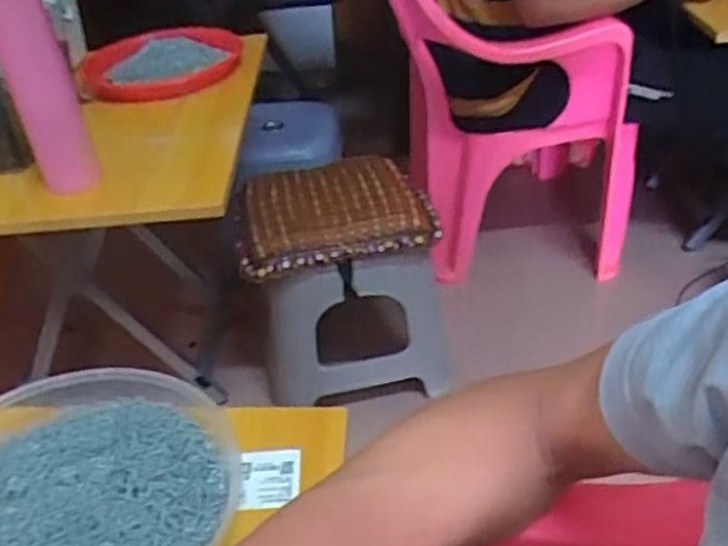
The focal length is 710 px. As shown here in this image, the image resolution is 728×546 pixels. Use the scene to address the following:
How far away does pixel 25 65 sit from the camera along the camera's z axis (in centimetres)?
78.6

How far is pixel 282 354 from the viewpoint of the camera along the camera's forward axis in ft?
3.820

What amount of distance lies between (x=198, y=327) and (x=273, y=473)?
3.202ft

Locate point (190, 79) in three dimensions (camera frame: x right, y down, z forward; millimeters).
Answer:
(-250, -277, 1035)

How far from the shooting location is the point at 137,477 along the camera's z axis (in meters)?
0.469

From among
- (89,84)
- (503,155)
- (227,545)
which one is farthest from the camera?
(503,155)

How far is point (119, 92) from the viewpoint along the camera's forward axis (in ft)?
3.399

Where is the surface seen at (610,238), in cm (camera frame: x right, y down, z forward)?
(48.0, -6.6, 142.4)

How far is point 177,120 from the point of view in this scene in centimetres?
110.2

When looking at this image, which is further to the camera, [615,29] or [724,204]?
[724,204]

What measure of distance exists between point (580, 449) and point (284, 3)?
2.007 m

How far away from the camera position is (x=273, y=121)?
1452 mm

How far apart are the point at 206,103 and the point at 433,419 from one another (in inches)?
32.56

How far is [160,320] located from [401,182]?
56.2cm

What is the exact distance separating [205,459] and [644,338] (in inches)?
11.31

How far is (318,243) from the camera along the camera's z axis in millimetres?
1050

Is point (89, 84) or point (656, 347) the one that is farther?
point (89, 84)

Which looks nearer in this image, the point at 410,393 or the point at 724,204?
the point at 410,393

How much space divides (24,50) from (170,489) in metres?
0.545

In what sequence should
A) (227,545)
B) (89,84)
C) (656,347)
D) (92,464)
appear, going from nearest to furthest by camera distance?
1. (656,347)
2. (227,545)
3. (92,464)
4. (89,84)

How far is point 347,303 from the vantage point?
109.4 centimetres

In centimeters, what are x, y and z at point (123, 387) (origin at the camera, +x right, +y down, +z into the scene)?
(-17.8, 8.5, 51.8)

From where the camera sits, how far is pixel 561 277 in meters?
1.449
